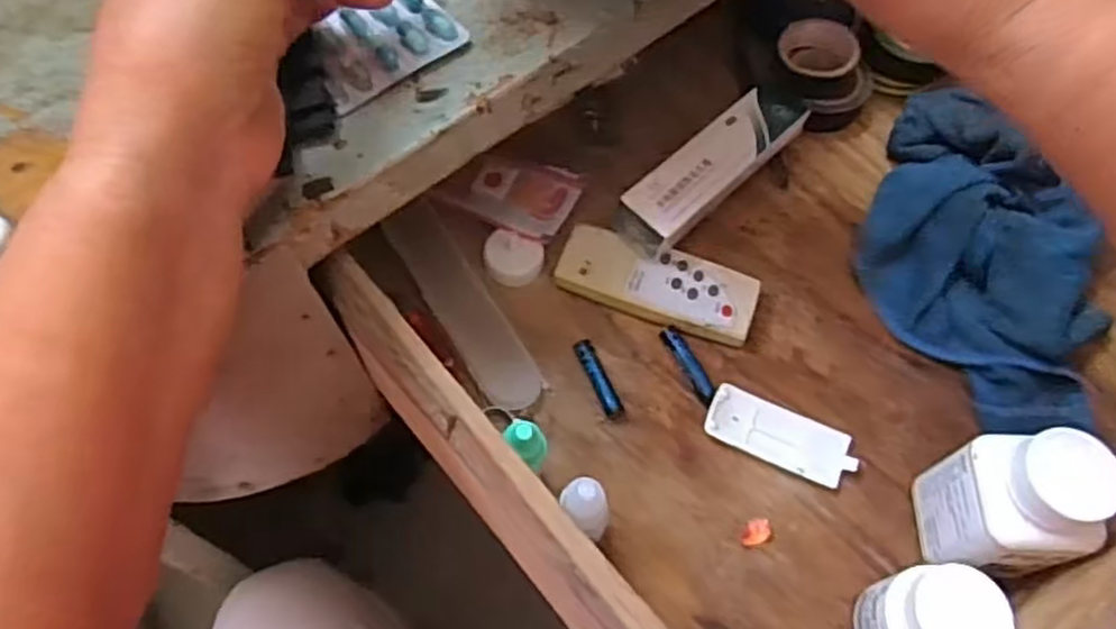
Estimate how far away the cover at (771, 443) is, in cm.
39.2
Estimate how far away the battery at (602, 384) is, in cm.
40.0
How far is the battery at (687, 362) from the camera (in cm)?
40.4
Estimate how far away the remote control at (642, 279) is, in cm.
41.9
